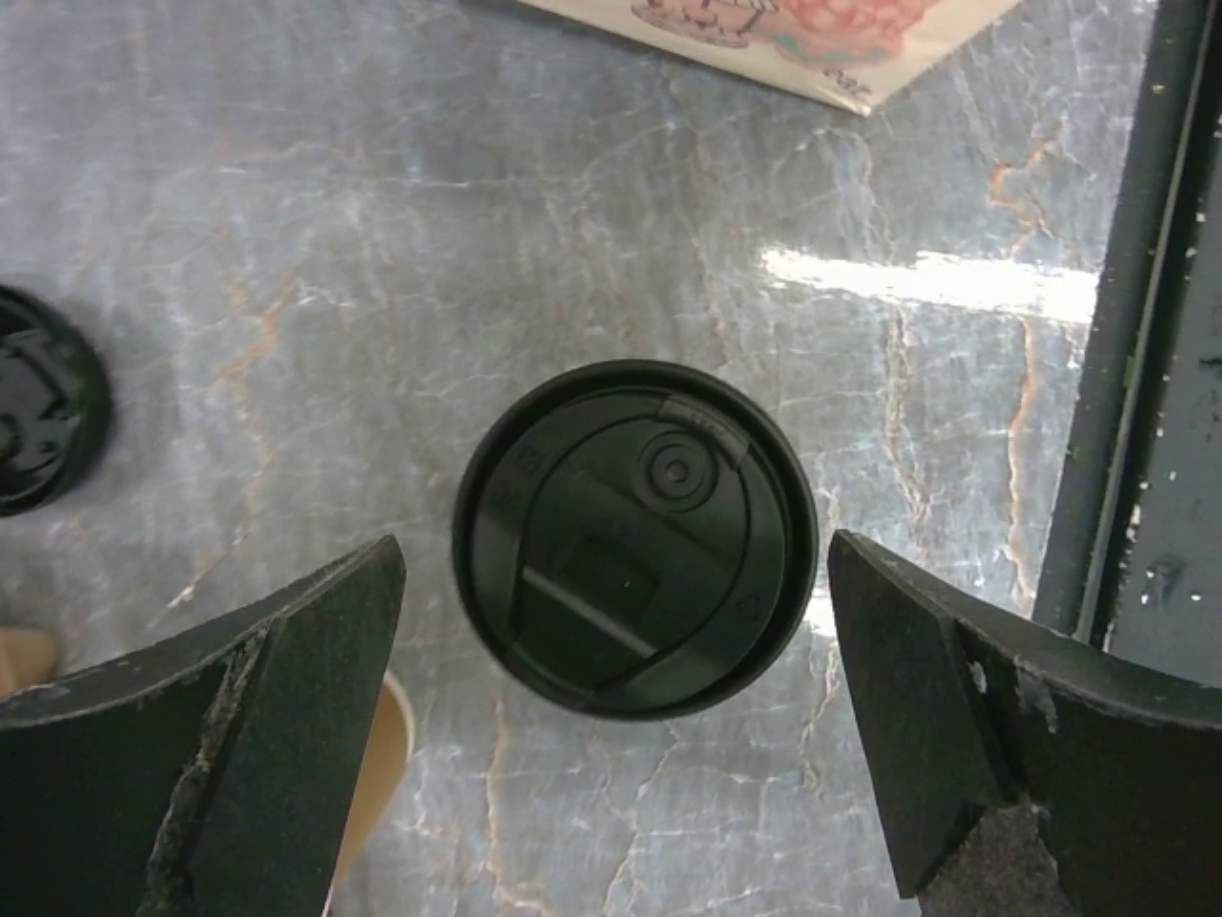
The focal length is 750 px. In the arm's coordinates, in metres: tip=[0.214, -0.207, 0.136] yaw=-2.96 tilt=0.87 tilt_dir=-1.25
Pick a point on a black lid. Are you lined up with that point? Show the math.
Black lid: pixel (638, 535)
Where the gripper would land if lowered vertically: (630, 542)
Offset right in the image ≈ 0.001 m
Offset up in the image ≈ 0.002 m
Image right, in the arm's axes = (cos(yaw), sin(yaw)) = (cos(-2.96), sin(-2.96)) = (-0.984, -0.181)
Image up, in the arm's axes = (-sin(yaw), cos(yaw)) = (0.181, -0.984)
Move = offset right · image right + offset up · image up = 0.001 · (-0.984, -0.181) + 0.002 · (0.181, -0.984) = (-0.001, -0.002) m
New position = tip + move = (0.214, -0.207) + (-0.001, -0.002) = (0.213, -0.209) m
Distance to move = √((-0.001)² + (-0.002)²) = 0.002 m
Lined up (within 0.02 m)? 0.002 < 0.02, so yes
